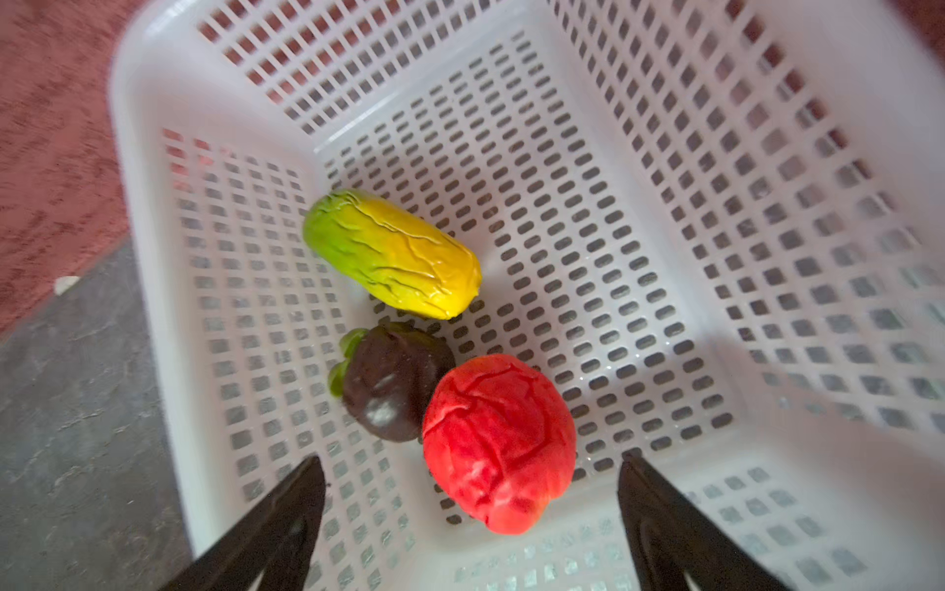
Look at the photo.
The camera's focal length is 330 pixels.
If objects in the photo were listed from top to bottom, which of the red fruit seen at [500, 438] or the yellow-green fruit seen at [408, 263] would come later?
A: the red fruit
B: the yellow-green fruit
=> A
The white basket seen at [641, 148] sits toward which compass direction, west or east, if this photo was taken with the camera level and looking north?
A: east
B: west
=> A
